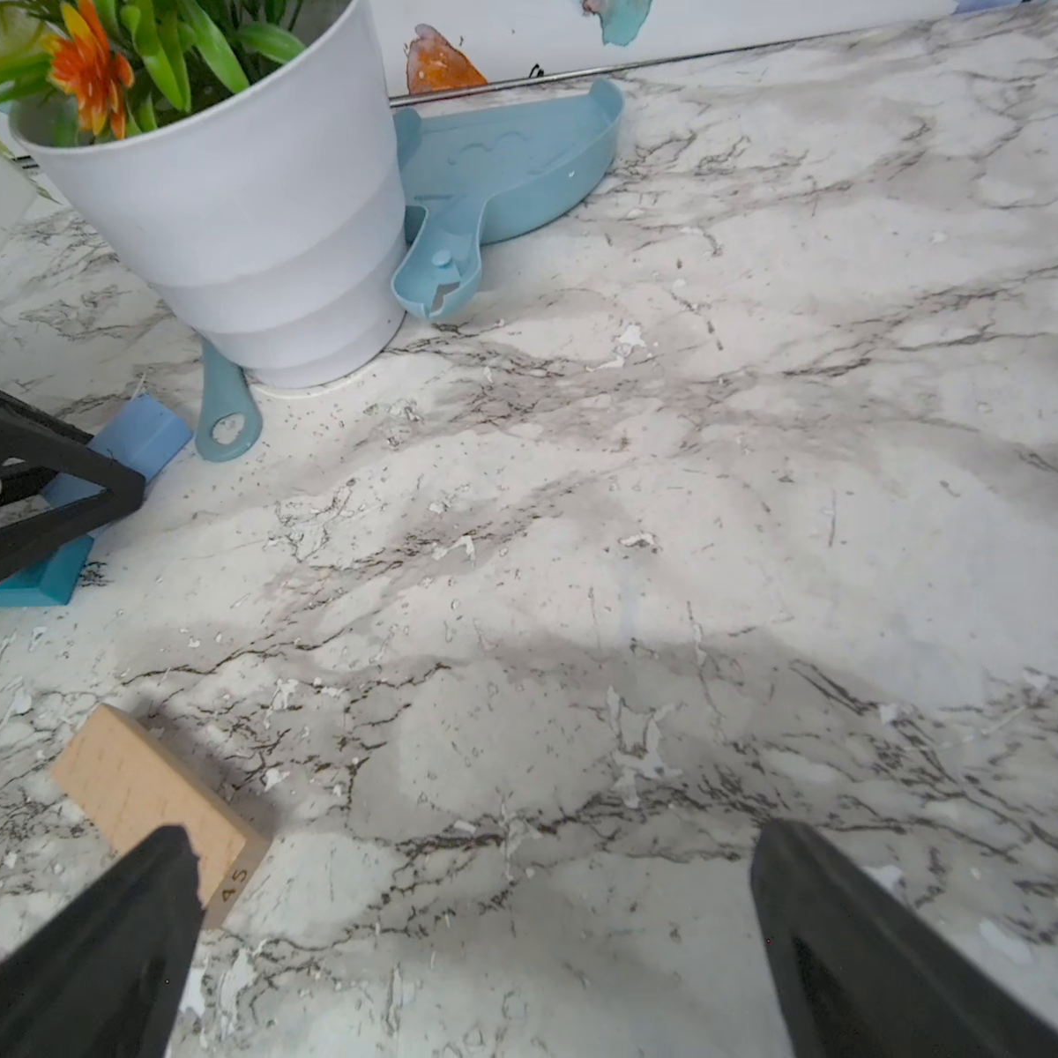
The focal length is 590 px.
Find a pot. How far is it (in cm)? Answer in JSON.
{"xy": [250, 204], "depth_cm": 18.9}
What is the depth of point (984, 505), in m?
0.186
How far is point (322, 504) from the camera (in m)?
0.240
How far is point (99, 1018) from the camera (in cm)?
7.5
